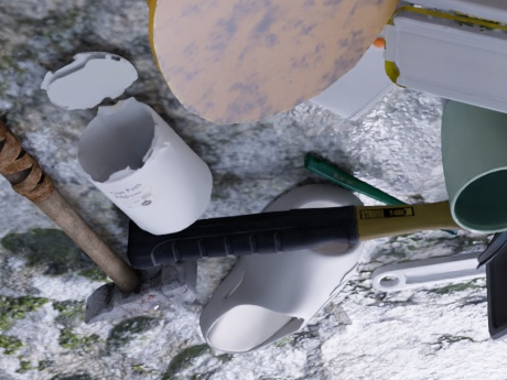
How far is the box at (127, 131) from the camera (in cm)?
79.7
